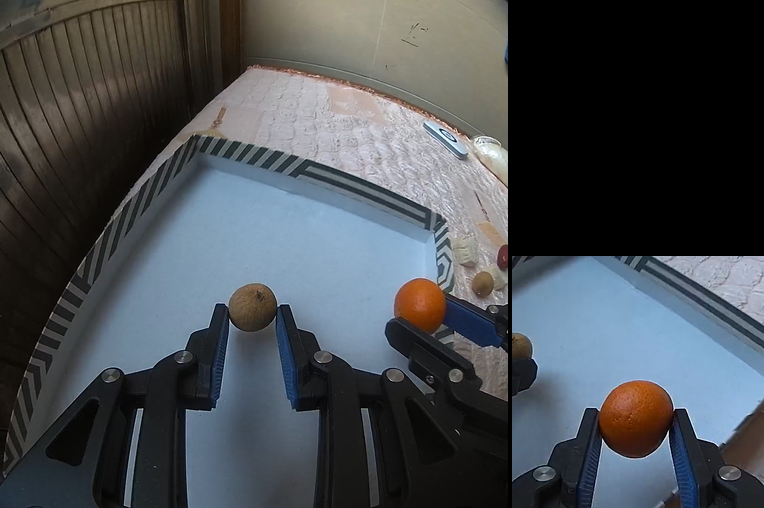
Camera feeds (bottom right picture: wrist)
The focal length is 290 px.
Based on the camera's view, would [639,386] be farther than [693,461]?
Yes

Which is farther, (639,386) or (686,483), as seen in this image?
(639,386)

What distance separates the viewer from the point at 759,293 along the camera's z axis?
0.720 feet

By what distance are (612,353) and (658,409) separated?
93 mm

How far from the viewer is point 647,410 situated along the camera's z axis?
10.6 centimetres

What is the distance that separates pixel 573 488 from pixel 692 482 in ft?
0.107

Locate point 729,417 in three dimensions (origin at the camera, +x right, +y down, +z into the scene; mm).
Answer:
(53, 22, 163)

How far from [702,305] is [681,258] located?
3.72 inches

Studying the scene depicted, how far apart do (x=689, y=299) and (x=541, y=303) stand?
11.9 centimetres

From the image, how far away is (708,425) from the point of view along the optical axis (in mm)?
162

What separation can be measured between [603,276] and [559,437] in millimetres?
143

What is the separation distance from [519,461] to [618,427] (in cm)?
8.3

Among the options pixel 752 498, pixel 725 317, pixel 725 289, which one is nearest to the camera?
pixel 752 498

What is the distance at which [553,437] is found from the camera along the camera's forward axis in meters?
0.162

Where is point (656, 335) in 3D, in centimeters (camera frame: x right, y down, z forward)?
(1.3, -3.1, 19.8)

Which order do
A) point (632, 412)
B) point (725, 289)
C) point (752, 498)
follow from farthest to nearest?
point (725, 289) > point (632, 412) > point (752, 498)

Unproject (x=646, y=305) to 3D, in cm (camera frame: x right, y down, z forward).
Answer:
(0.6, -5.7, 21.4)

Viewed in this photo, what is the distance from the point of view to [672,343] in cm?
19.4

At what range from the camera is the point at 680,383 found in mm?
177

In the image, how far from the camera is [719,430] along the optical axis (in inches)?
6.27

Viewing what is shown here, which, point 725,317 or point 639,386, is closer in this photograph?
point 639,386

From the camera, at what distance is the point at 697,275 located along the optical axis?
23.6cm

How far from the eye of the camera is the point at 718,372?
18.0cm
